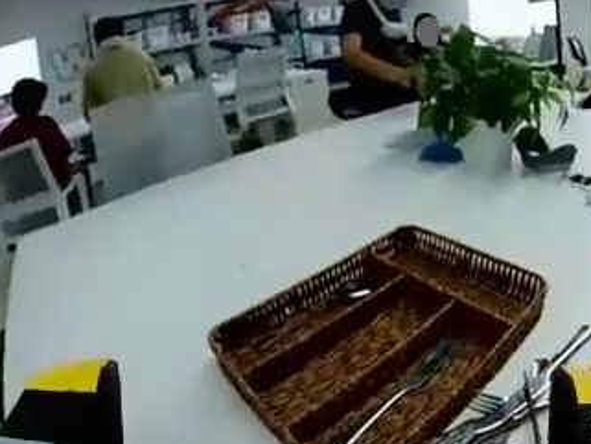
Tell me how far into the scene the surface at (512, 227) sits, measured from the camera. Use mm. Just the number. 616
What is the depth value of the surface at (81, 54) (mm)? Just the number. 4384
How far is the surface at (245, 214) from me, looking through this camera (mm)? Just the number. 836
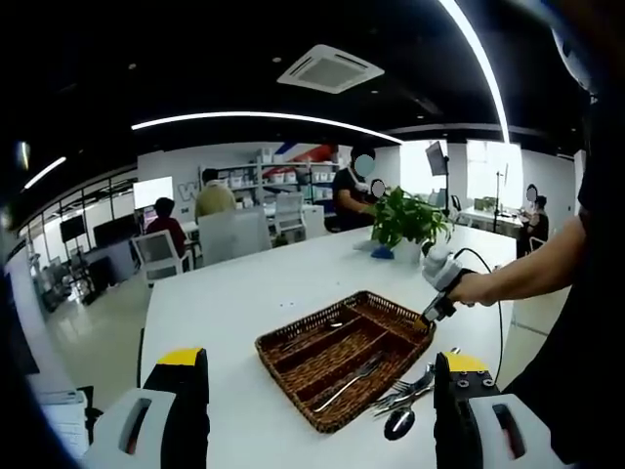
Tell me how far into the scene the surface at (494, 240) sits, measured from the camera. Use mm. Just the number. 1196
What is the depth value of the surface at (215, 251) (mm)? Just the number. 1138
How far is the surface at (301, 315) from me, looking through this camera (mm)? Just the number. 581
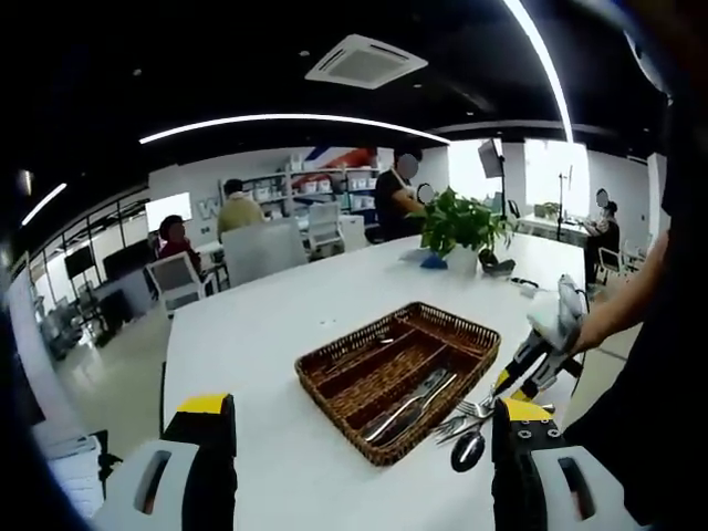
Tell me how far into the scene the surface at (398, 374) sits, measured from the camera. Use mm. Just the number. 421
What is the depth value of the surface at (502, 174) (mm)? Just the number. 1671
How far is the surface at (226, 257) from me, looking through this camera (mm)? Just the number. 1077
